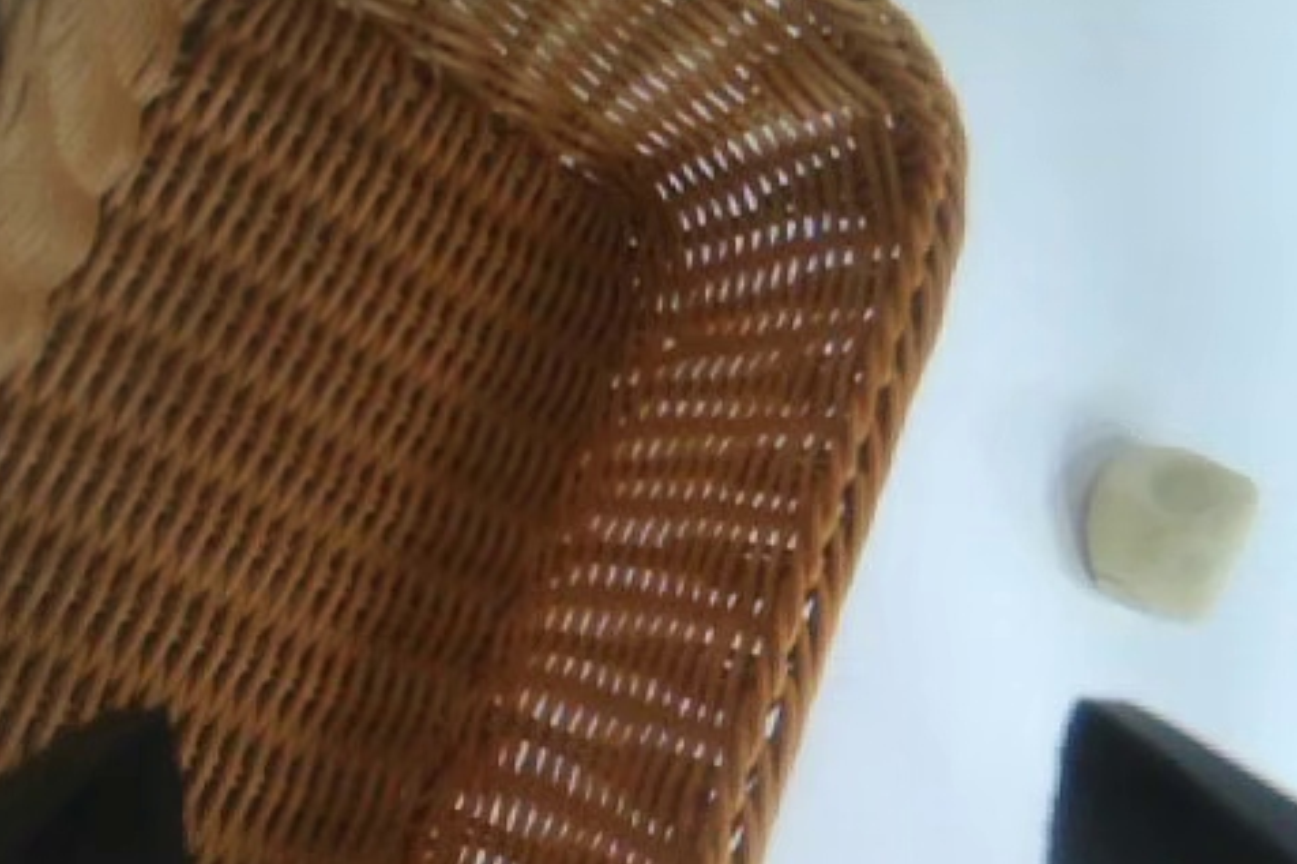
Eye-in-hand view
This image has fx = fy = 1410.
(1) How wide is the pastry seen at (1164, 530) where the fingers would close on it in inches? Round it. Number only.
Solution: 2
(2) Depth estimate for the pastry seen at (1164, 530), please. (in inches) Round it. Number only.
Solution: 19
